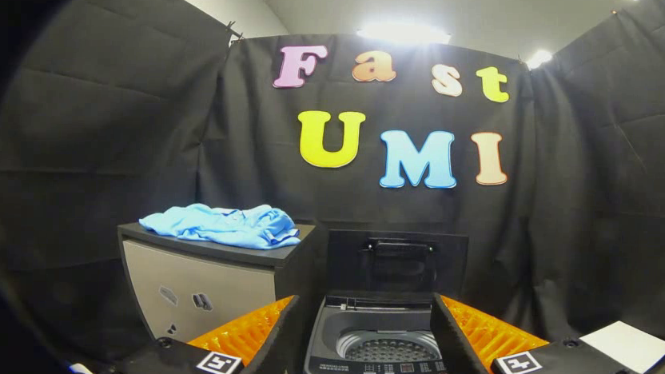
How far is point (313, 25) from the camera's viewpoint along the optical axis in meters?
2.68

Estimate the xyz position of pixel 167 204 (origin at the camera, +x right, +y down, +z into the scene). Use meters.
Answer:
(-0.716, 0.077, 0.961)

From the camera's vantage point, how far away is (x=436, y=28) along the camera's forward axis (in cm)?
217.8

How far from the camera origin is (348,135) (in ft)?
3.93

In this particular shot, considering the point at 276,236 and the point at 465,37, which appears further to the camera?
the point at 465,37

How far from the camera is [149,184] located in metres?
0.88

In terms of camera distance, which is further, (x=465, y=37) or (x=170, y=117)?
(x=465, y=37)

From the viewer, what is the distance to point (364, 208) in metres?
1.13

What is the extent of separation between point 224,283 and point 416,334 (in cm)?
50.3

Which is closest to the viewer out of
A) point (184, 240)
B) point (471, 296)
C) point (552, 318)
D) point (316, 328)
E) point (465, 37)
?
point (184, 240)

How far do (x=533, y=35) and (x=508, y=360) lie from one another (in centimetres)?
311.6

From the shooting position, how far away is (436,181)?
1091mm

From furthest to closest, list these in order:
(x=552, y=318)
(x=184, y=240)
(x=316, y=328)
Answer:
(x=552, y=318), (x=316, y=328), (x=184, y=240)

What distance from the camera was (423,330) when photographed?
0.57m

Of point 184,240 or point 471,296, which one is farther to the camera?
point 471,296

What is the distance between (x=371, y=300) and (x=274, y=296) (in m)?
0.34

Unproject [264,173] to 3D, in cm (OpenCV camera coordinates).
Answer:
(-31.7, -7.1, 118.1)

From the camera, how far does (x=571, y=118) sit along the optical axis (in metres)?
0.77

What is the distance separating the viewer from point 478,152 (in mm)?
1076

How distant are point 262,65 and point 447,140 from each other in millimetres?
1045

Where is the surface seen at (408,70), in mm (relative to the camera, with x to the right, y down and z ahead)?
(368, -694, 1183)

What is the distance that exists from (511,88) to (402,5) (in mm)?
1801

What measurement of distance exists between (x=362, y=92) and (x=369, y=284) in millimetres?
1010
